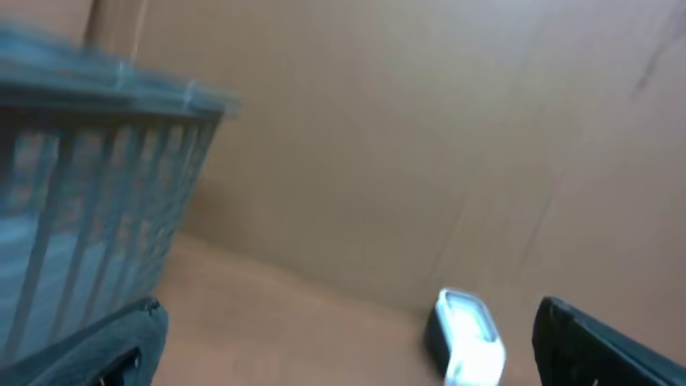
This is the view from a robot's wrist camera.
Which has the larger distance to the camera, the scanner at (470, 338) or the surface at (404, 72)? the surface at (404, 72)
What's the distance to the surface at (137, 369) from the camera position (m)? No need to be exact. 0.08 metres
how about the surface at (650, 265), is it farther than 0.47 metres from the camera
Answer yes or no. yes
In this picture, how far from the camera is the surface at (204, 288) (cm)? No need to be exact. 52 centimetres
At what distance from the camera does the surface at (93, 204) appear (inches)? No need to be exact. 9 inches
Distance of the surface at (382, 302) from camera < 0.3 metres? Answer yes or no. no
